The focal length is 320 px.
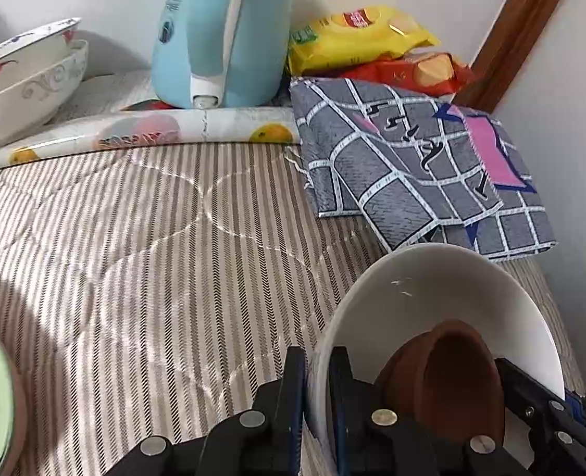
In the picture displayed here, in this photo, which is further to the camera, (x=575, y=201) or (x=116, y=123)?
(x=575, y=201)

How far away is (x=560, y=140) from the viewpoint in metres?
0.337

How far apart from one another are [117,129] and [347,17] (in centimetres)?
29.3

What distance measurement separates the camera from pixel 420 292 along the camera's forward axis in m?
0.130

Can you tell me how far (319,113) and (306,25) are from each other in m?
0.200

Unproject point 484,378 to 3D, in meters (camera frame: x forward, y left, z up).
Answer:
(0.111, -0.083, -0.059)

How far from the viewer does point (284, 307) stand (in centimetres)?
20.0

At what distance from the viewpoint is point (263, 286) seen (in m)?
0.206

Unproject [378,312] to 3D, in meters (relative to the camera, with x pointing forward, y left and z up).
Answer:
(0.120, -0.034, -0.029)

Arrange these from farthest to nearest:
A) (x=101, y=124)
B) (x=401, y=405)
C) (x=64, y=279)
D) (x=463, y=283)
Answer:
(x=101, y=124) → (x=64, y=279) → (x=463, y=283) → (x=401, y=405)

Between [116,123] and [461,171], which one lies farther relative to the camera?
[461,171]

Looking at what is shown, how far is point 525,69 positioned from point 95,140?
604mm

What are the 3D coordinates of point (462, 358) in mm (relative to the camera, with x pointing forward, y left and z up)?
(113, -70, -49)

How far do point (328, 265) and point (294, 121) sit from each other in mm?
138

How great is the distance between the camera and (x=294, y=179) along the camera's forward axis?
273 mm

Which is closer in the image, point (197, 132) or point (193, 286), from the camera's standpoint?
point (193, 286)

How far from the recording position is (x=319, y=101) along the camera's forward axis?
0.240m

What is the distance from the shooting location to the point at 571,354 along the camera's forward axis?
0.741 feet

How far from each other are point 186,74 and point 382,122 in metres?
0.183

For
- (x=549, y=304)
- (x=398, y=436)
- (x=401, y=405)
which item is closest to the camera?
(x=398, y=436)

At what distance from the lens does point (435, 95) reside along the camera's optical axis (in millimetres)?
281

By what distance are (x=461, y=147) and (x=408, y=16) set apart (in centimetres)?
18.9

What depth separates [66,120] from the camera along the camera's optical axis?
274 mm
